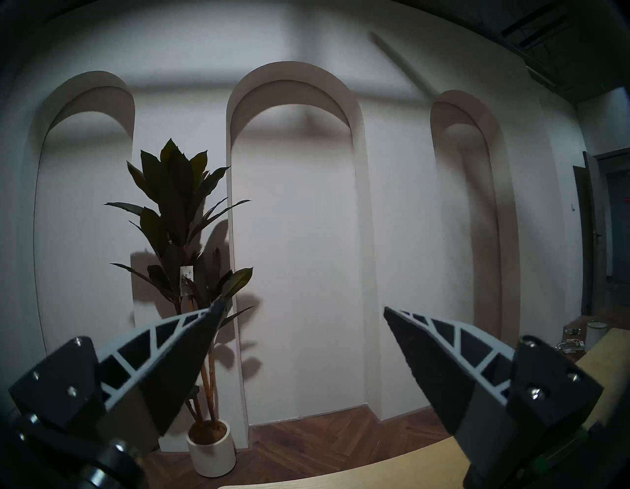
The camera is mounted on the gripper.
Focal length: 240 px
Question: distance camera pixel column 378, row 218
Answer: around 4.5 feet

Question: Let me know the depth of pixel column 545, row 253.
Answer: around 5.6 feet

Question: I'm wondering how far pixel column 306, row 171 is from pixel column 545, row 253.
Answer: around 7.0 feet

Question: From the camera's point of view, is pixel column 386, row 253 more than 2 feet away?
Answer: yes

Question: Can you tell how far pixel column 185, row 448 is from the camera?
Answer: around 3.5 feet

